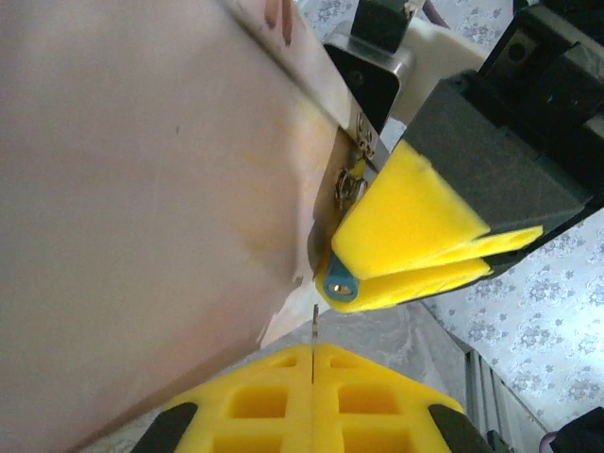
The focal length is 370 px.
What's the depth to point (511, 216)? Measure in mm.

100 millimetres.

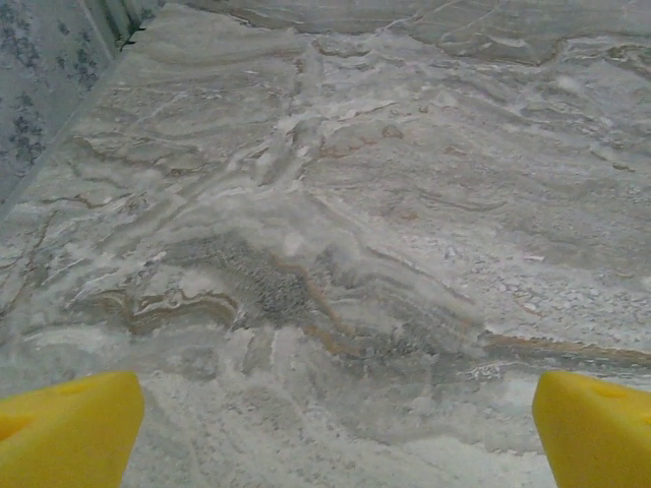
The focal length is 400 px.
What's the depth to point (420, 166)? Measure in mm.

245 millimetres.

